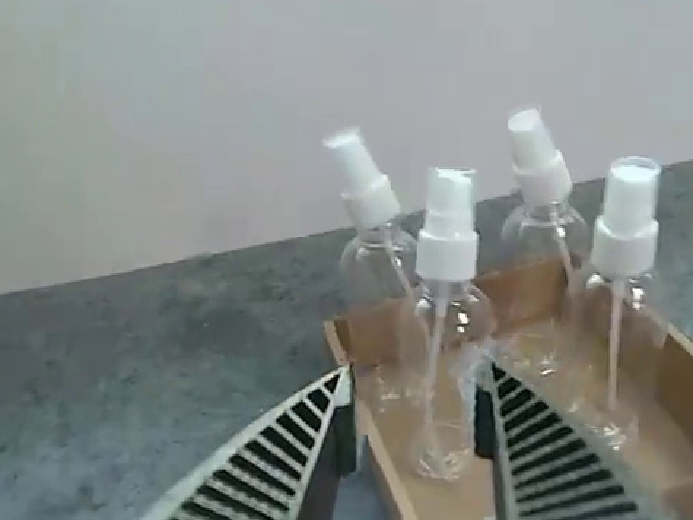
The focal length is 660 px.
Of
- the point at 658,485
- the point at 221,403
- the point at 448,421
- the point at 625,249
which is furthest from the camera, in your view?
the point at 221,403

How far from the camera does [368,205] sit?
0.279 meters

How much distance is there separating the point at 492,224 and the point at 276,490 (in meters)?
0.401

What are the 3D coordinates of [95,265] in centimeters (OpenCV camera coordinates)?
(-17.6, 0.4, 48.0)

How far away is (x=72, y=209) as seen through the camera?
457 millimetres

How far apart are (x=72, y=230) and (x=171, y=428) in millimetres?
185

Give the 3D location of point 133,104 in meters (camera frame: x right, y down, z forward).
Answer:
(-0.133, -0.097, 0.429)

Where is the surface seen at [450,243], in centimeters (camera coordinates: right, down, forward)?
(3.8, -0.6, 23.9)

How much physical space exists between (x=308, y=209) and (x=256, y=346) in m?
0.130

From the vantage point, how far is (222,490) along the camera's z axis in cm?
9.7

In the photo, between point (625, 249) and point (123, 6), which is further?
point (123, 6)

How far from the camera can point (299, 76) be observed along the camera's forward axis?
0.436 m

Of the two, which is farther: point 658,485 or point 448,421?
point 448,421

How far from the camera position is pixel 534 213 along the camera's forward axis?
29.6 centimetres

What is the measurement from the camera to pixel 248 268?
46.8cm

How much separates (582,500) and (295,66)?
38.5 centimetres

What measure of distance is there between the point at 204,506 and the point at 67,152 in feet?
1.286

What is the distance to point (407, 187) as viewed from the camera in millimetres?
491

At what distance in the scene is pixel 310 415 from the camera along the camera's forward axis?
0.120 meters

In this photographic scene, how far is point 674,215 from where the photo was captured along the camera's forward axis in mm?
458

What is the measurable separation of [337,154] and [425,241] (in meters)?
0.059

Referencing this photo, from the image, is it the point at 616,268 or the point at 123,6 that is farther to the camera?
the point at 123,6

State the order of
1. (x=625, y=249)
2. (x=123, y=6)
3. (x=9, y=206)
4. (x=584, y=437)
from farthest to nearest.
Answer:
(x=9, y=206) > (x=123, y=6) > (x=625, y=249) > (x=584, y=437)
